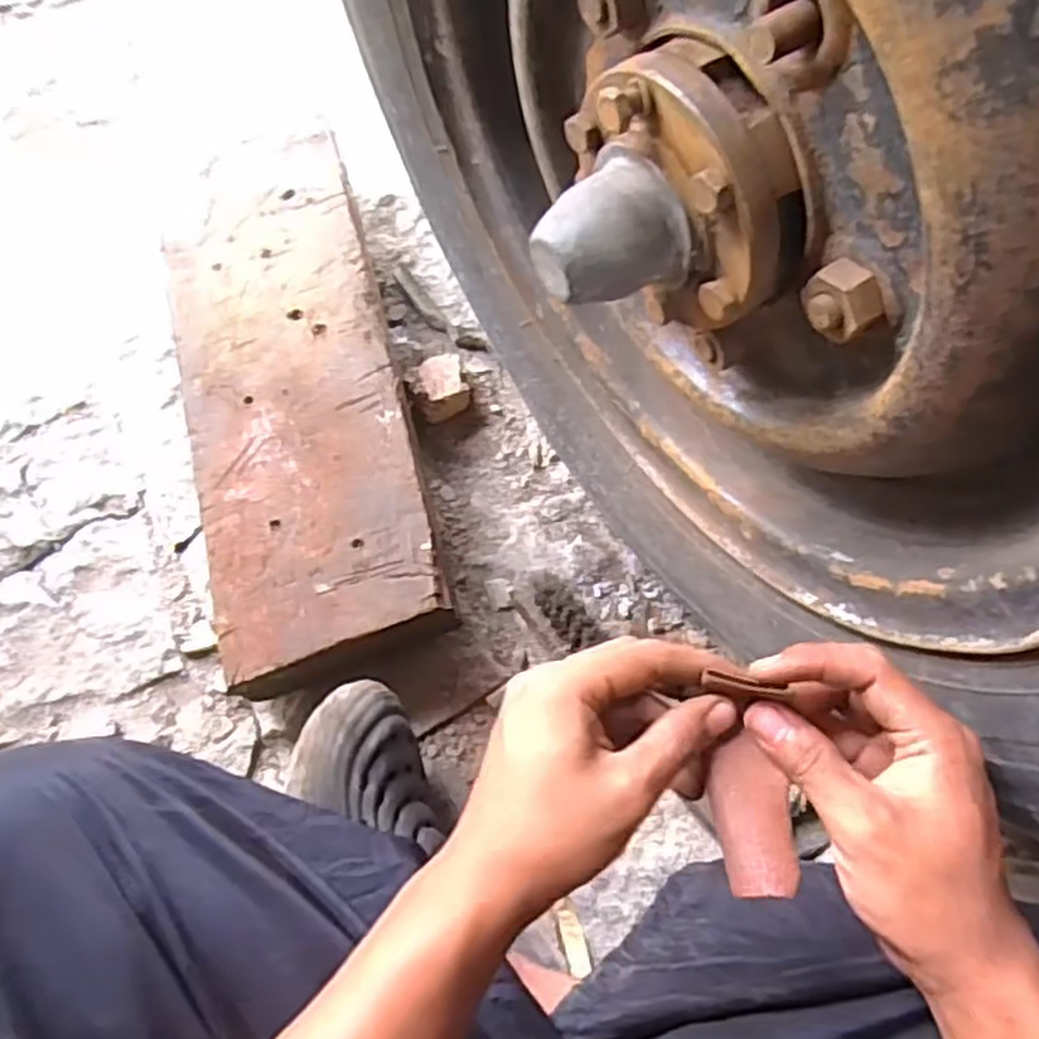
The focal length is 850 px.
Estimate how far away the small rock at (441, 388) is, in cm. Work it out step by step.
Opposite edges: (430, 357), (452, 418)
Physical span ≈ 5.4 cm
Apparent span = √((452 − 430)² + (418 − 357)²) = 65 px
Distance from the camera = focal length × physical span ÷ apparent span = 850 × 5.4 ÷ 65 = 70.6 cm
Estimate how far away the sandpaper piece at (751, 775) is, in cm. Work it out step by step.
Opposite edges: (741, 674), (757, 898)
Physical span ≈ 9.3 cm
Apparent span = √((757 − 741)² + (898 − 674)²) = 225 px
Distance from the camera = focal length × physical span ÷ apparent span = 850 × 9.3 ÷ 225 = 35.1 cm
